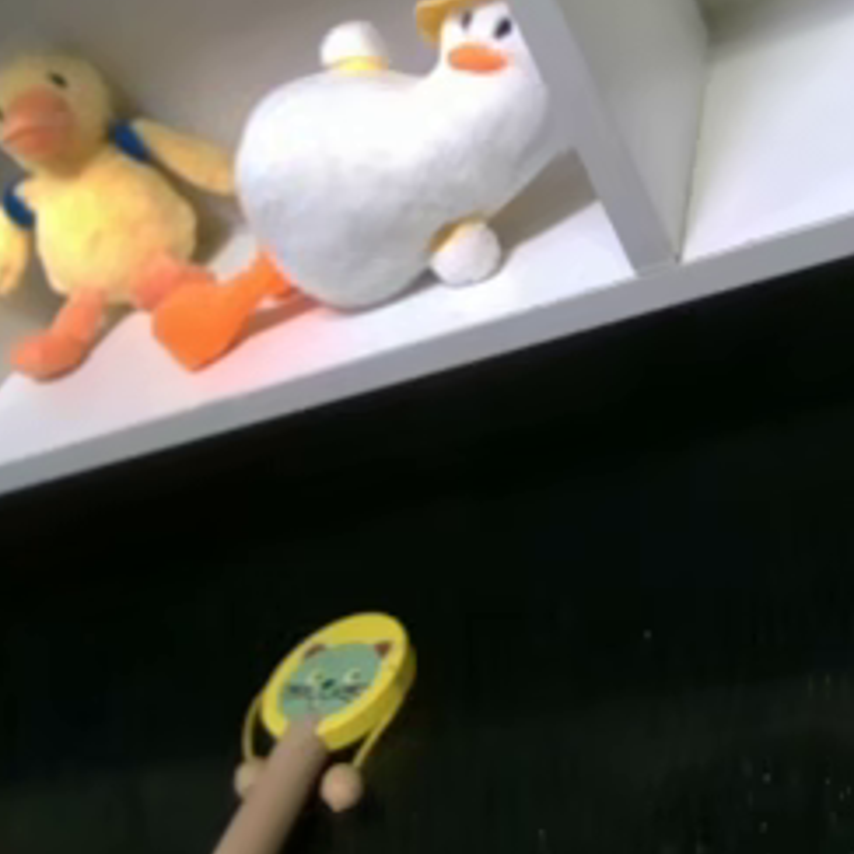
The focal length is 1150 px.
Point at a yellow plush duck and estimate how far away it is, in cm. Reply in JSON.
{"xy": [96, 208], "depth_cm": 45.6}
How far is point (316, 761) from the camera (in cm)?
32.9
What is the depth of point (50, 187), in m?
0.460
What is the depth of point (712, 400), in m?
0.406
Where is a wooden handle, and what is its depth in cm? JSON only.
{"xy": [274, 803], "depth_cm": 31.6}
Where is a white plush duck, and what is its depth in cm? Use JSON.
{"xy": [383, 159], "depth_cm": 34.1}
